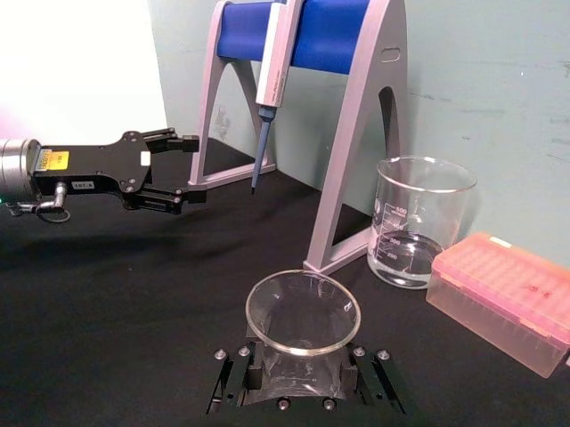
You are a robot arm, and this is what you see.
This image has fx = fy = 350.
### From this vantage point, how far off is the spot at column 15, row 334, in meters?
About 0.306 m.

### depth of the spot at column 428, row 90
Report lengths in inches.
About 15.1 in.

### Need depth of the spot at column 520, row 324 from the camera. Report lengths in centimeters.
About 27.7 cm.

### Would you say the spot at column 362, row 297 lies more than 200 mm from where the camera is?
Yes.

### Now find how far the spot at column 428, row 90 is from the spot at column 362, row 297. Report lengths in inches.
About 9.3 in.

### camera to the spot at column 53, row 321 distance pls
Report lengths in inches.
About 12.6 in.

